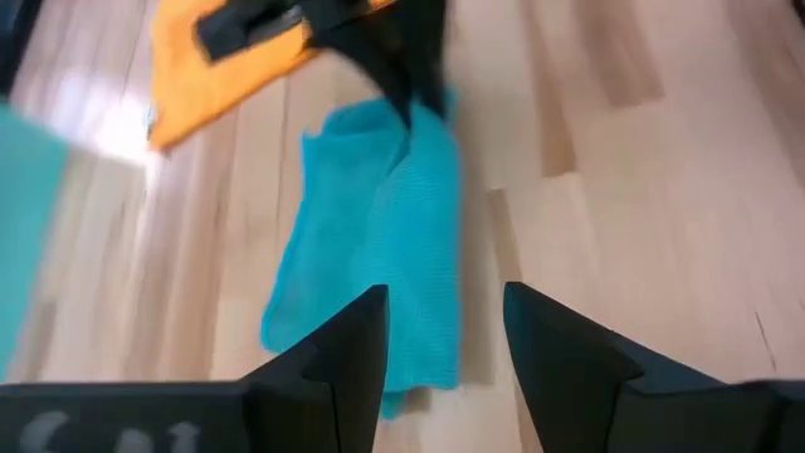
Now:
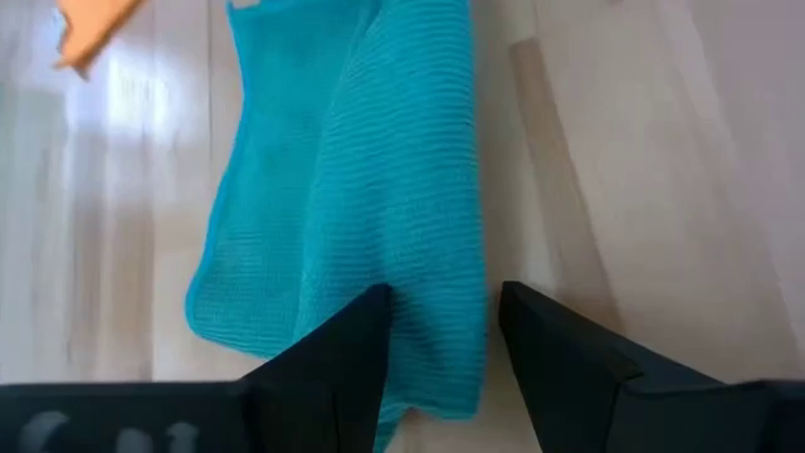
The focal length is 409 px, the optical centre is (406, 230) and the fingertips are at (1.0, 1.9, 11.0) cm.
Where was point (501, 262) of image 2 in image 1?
[475, 317]
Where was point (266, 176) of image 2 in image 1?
[320, 246]
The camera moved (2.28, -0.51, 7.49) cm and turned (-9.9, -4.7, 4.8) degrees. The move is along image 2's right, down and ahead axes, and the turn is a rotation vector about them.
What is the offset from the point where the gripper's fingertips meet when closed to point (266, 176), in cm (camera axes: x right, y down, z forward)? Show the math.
In image 1: (320, 246)
Lens distortion: small
With the camera's turn undone = (320, 246) rotated by (9.9, 4.7, -4.8) degrees = (353, 181)
Shift in x = 353 - 266 = 87 px
Pixels from centre = 353 - 406 = -53 px
Depth = (focal length · move right - pixels from centre · move ahead) / shift = (409 · 2.28 - (-53) · 7.49) / 87 = (932.52 - (-396.97)) / 87 = 1329.49 / 87 = 15.3 cm
Right of the camera = (x - centre x) · depth / focal length = (266 - 406) · 15.3 / 409 = -5.2 cm
Down from the camera = (y - centre y) · depth / focal length = (176 - 230) · 15.3 / 409 = -2.0 cm
From the fingertips = (right, down, depth) - fingertips = (-5.2, -2.0, 15.3) - (1.0, 1.9, 11.0) = (-6.2, -3.9, 4.3) cm
If I closed now, would that point be between the fingertips? no
